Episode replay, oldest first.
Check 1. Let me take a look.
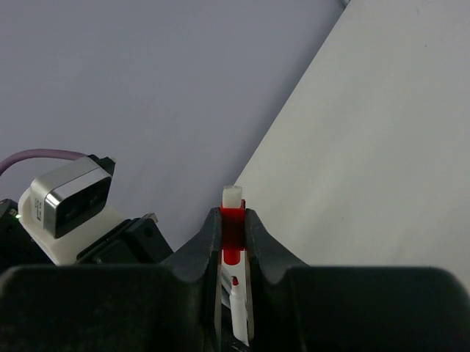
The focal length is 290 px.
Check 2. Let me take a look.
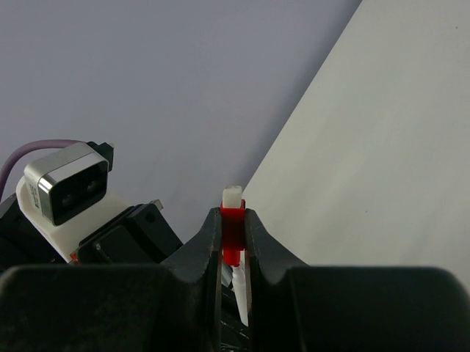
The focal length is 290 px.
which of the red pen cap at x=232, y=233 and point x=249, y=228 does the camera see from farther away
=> the red pen cap at x=232, y=233
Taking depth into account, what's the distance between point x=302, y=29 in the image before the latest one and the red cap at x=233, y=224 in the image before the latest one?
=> roughly 688 millimeters
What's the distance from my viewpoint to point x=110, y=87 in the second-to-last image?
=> roughly 544 millimeters
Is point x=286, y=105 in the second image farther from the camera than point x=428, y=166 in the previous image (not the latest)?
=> yes
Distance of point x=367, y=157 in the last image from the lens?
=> roughly 455 millimeters
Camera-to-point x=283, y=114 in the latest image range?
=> roughly 700 millimeters
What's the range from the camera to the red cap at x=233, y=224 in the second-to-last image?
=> roughly 136 millimeters
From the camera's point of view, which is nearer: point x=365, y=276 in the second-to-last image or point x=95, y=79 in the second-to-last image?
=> point x=365, y=276 in the second-to-last image
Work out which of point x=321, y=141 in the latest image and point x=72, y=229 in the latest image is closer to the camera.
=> point x=72, y=229 in the latest image
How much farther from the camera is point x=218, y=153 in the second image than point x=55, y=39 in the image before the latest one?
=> 181 millimeters
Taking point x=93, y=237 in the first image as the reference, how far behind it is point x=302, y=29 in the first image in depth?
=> roughly 479 millimeters
